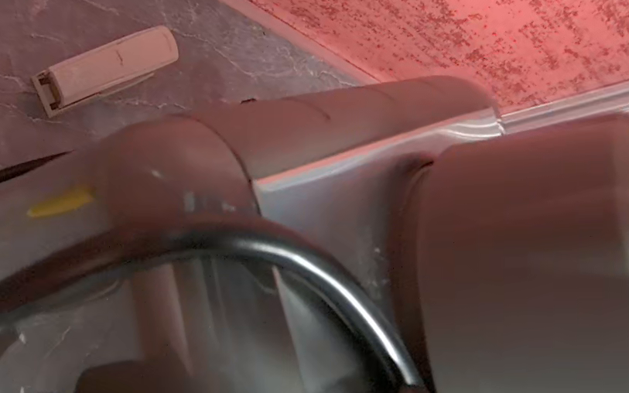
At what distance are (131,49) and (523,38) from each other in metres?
0.511

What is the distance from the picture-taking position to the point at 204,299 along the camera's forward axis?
0.272ft

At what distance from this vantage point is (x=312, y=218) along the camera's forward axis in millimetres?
99

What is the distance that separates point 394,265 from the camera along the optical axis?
0.373ft

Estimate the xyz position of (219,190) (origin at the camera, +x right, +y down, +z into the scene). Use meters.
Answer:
(-0.017, -0.001, 0.090)

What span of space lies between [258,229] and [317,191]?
0.071 ft

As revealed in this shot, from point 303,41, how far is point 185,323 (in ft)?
1.802

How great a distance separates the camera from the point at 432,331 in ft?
0.356

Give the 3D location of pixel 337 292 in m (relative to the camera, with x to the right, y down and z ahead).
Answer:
(0.003, 0.015, 0.092)

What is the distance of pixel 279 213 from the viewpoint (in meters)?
0.095

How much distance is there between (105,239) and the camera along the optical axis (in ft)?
0.270

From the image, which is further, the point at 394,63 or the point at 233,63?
the point at 394,63

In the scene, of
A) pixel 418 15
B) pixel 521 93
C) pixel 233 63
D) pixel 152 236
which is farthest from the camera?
pixel 521 93

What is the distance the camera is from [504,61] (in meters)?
0.733

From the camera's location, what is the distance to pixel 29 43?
32.8 cm

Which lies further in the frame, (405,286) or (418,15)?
(418,15)

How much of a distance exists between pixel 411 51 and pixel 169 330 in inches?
25.65

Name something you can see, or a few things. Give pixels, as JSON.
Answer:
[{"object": "coffee machine", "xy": [576, 343]}]
